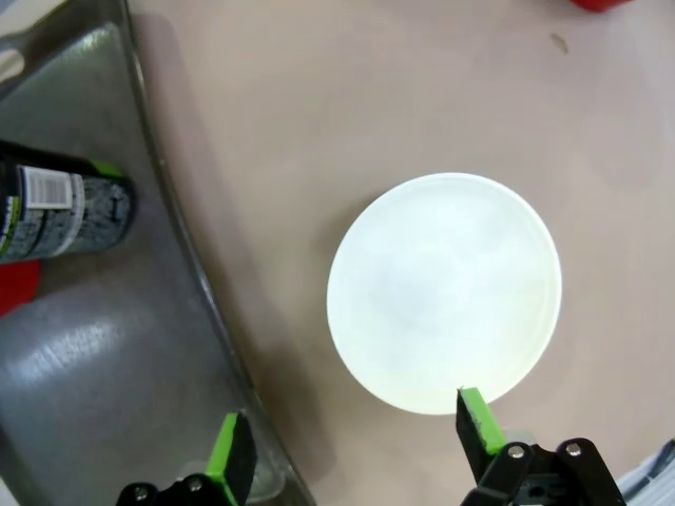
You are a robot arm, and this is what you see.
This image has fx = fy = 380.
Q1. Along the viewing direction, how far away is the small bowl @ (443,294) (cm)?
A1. 17

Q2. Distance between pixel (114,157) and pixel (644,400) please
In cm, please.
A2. 42

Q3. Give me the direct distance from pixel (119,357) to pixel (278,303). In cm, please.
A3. 11

